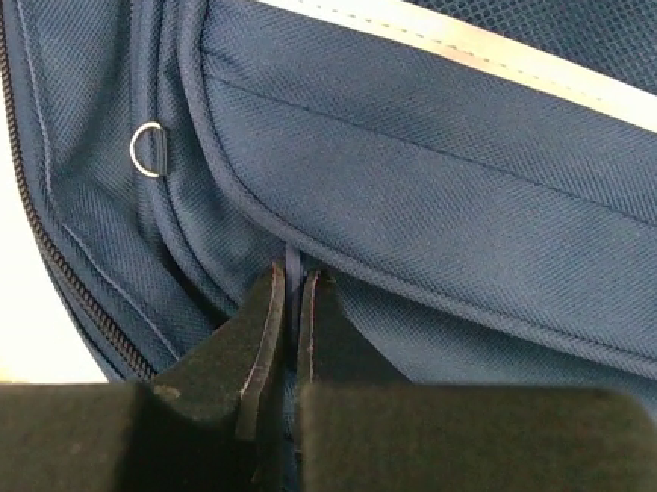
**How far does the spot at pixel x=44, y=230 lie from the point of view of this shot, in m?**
Roughly 0.136 m

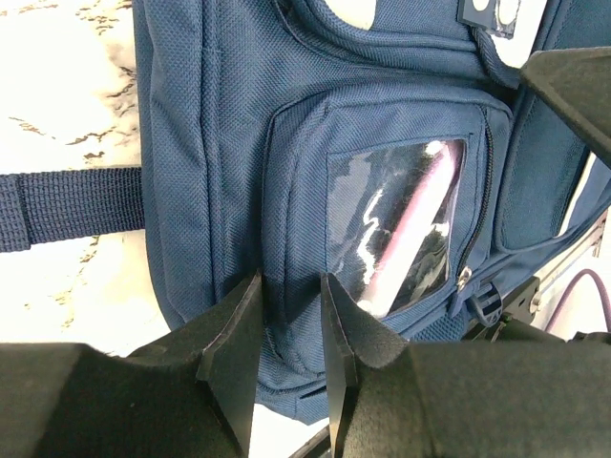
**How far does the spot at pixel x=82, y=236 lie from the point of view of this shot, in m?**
Roughly 0.141 m

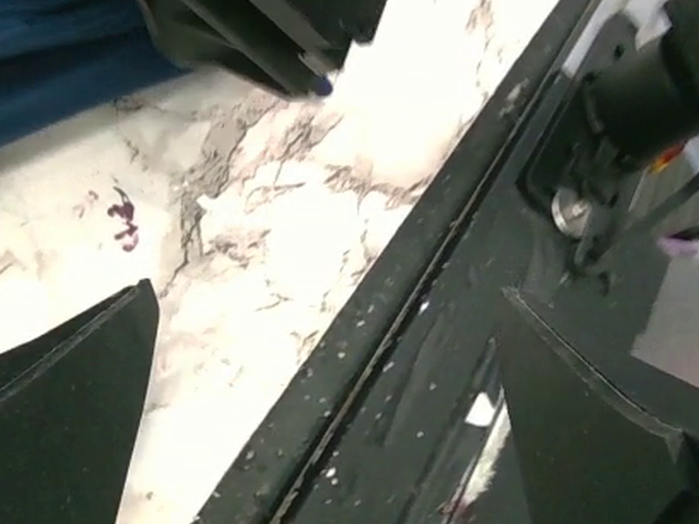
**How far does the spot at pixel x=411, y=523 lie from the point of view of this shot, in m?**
Roughly 0.279 m

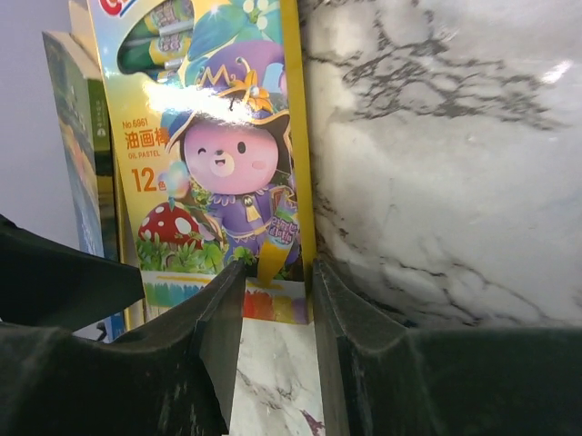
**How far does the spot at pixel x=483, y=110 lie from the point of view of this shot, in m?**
Roughly 0.093 m

